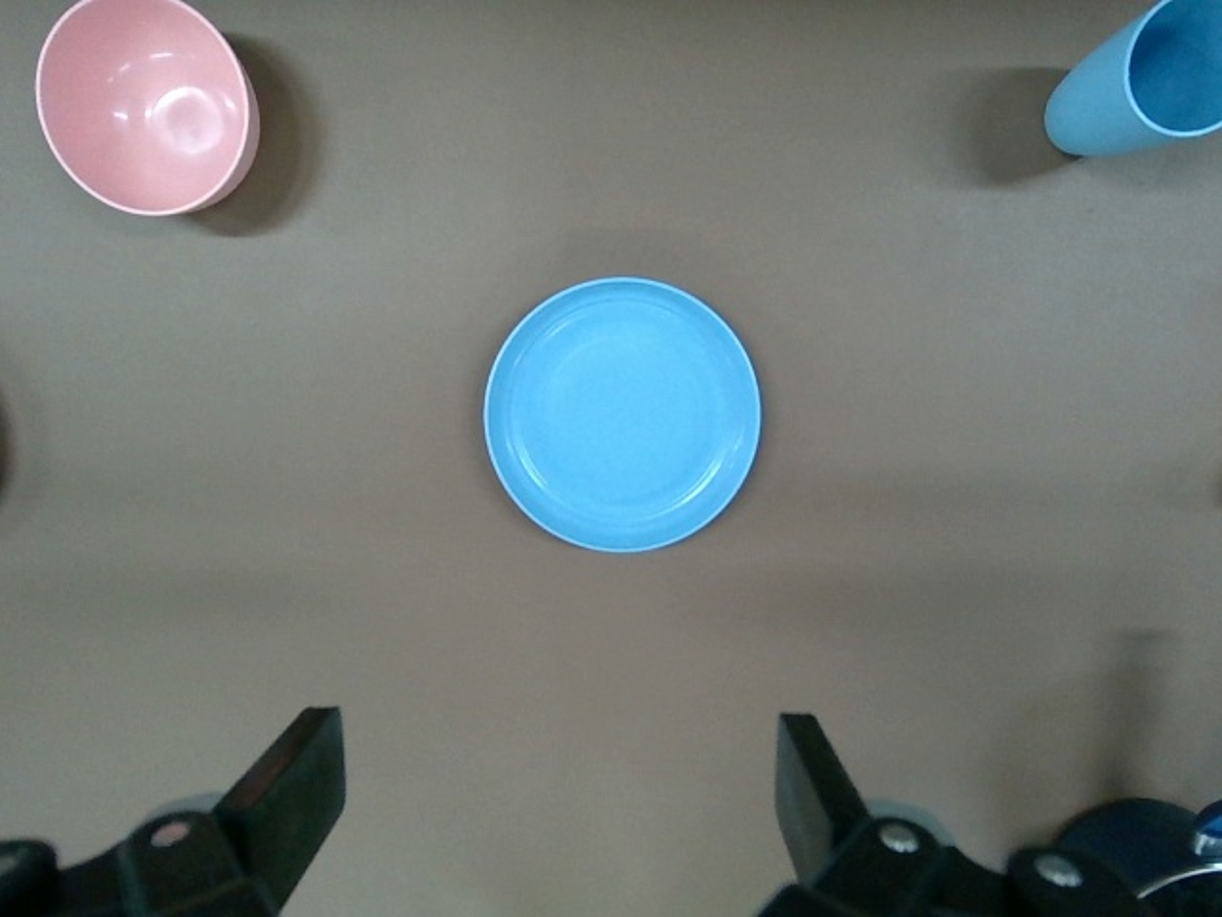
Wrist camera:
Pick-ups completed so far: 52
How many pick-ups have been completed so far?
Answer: 52 pick-ups
From this vantage point, how far off is the blue plate seen at [625, 415]?
Answer: Roughly 549 mm.
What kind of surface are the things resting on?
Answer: A plain greyish-brown surface
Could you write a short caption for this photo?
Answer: Colourful tableware sits on a plain surface in front of a robot gripper.
is the blue plate seen at [625, 415] over 500 mm wide
Return a boolean.
Answer: False
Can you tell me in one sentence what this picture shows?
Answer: A robot gripper's dark jaws reach in over a plain greyish-brown surface holding a round blue plate, a pink bowl and a blue cup, with part of a dark blue object at the lower right.
